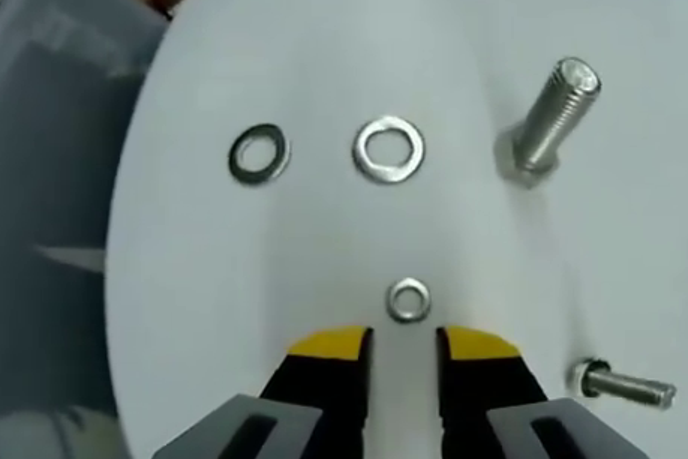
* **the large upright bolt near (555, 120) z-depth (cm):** 10.4
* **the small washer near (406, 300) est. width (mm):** 19
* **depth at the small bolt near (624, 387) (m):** 0.079
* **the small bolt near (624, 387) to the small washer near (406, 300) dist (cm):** 10.0
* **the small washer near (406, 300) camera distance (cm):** 12.6
